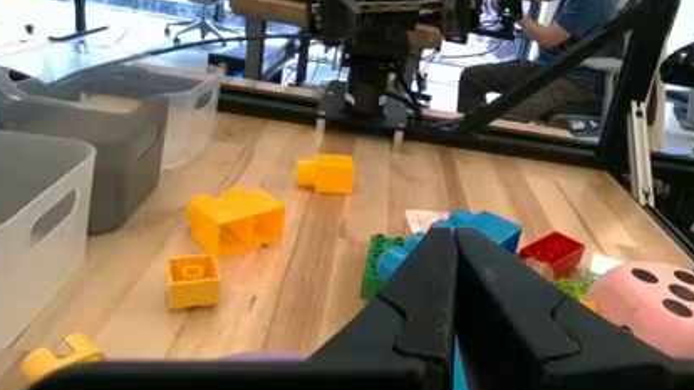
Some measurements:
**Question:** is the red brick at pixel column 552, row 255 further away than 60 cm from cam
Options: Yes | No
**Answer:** No

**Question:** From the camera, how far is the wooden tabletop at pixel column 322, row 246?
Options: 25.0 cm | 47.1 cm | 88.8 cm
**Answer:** 47.1 cm

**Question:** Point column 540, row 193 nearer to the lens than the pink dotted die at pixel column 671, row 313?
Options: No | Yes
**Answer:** No

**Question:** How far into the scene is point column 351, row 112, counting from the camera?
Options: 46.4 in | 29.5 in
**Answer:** 29.5 in

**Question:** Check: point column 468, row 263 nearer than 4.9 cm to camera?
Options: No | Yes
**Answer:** No

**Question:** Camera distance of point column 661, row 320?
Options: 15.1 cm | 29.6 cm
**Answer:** 29.6 cm

